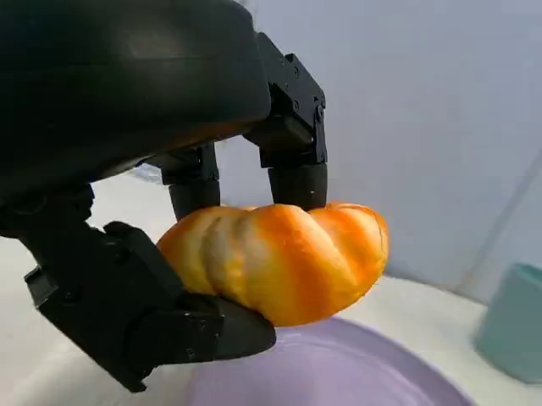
Looking at the plate at <356, 372> and the point at <483, 319>, what sits nearer the lens is the plate at <356, 372>.
In the real scene, the plate at <356, 372> and the point at <374, 26> are separated by 34.4 cm, point to point.
Looking at the point at <520, 388> and the point at <146, 177>, the camera sits closer to the point at <520, 388>.
The range offset of the point at <414, 126> beyond the point at <419, 389> is 14.3 cm.
